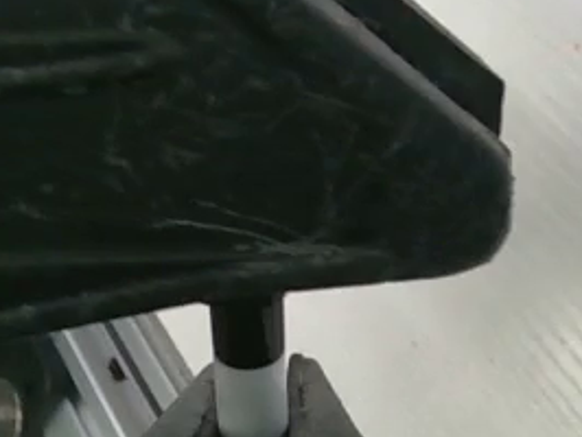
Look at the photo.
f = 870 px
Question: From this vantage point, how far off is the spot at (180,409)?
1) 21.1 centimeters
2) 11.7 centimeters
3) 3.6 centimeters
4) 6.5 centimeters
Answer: 2) 11.7 centimeters

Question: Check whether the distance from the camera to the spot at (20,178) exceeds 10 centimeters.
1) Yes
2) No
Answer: 2) No

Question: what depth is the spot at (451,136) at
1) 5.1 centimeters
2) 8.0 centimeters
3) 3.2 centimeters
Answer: 2) 8.0 centimeters

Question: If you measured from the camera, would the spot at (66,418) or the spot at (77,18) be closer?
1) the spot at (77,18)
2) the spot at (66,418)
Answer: 1) the spot at (77,18)

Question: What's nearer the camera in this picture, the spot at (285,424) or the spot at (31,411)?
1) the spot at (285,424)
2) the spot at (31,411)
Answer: 1) the spot at (285,424)

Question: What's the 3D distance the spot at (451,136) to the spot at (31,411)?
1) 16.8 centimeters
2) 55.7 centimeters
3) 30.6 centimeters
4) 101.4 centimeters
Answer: 3) 30.6 centimeters

